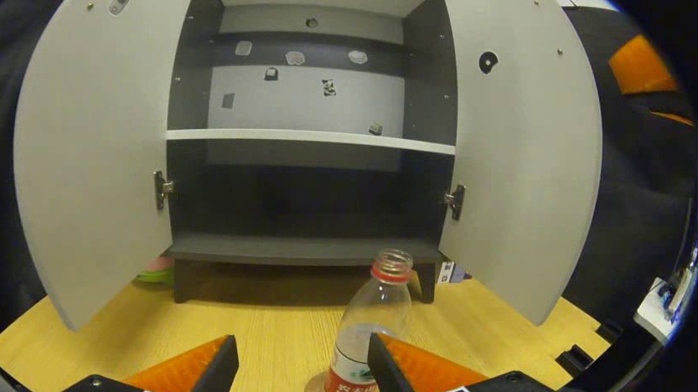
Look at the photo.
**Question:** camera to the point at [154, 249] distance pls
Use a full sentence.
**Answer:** The point at [154, 249] appears at a camera distance of 287 mm.

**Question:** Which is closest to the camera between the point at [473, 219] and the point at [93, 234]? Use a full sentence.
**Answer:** Between the point at [473, 219] and the point at [93, 234], the one closer to the camera is the point at [93, 234].

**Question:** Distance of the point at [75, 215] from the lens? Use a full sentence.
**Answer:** The depth of the point at [75, 215] is 135 mm.

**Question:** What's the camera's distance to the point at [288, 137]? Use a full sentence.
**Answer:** The estimated depth of the point at [288, 137] from the camera is 355 mm.

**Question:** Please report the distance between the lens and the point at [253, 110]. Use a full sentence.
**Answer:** The depth at the point at [253, 110] is 589 mm.

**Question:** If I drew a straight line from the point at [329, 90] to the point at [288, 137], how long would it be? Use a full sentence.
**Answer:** The Euclidean distance from the point at [329, 90] to the point at [288, 137] measures 343 mm.

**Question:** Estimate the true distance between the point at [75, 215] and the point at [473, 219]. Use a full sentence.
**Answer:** The point at [75, 215] and the point at [473, 219] sit about 475 mm from each other.

